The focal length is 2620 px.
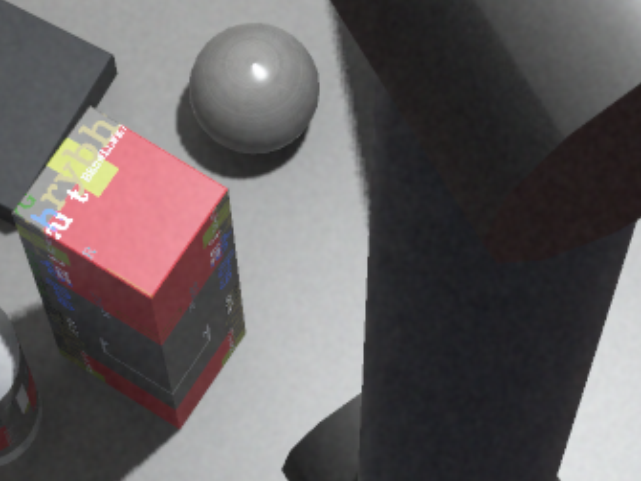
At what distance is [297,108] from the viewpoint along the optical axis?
1393 mm

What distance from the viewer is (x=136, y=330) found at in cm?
125.4

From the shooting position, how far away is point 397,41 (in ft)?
2.064

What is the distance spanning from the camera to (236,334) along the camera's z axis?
138.6cm

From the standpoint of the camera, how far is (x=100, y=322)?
1.285 m

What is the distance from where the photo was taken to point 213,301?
1.298 m

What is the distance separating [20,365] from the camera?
4.270 feet
